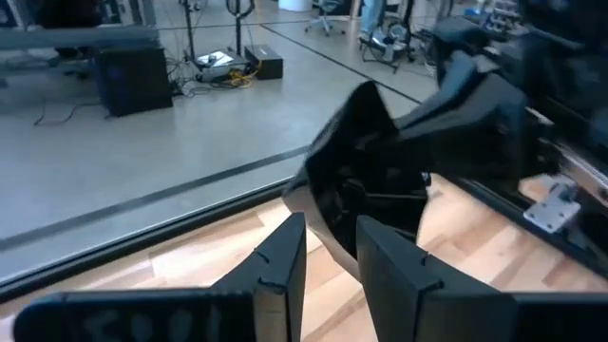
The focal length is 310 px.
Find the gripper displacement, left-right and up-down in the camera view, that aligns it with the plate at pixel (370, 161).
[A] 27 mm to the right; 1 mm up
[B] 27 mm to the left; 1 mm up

A

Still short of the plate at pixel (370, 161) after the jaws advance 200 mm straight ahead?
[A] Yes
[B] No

B

